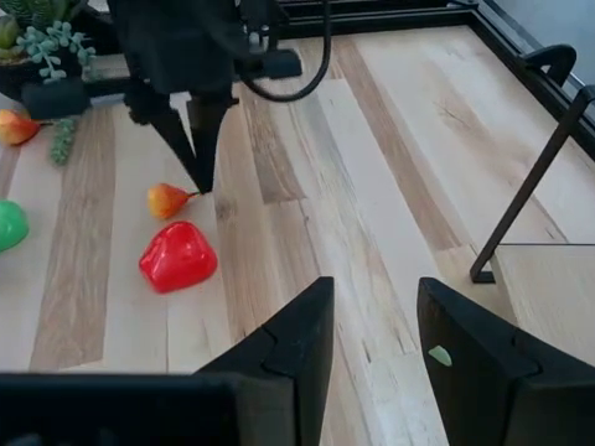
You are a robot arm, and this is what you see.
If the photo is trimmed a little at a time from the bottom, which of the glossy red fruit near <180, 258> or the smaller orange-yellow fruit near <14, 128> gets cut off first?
the glossy red fruit
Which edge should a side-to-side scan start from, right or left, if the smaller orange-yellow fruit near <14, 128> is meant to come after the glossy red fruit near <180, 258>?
right
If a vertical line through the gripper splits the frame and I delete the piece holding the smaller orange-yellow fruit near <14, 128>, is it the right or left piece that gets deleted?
left
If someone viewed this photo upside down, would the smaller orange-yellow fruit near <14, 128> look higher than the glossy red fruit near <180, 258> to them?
no
